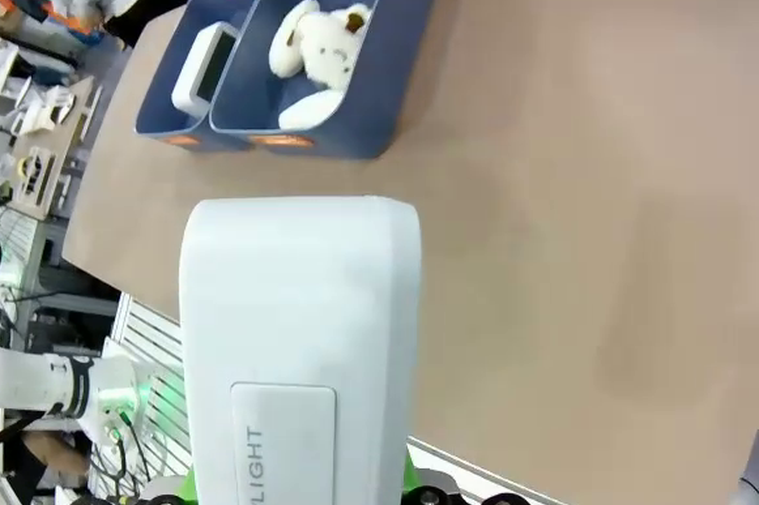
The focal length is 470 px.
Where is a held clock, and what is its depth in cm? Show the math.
Location: (301, 384)
Opposite edges: (188, 406), (408, 406)
Size in the image = 408 - 188 = 220 px
Physical size ≈ 4.3 cm
Distance from the camera = focal length * physical size / size in the image = 470 * 4.3 / 220 = 9.2 cm
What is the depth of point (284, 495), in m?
0.092
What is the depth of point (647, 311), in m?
0.310
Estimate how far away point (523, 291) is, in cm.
37.2
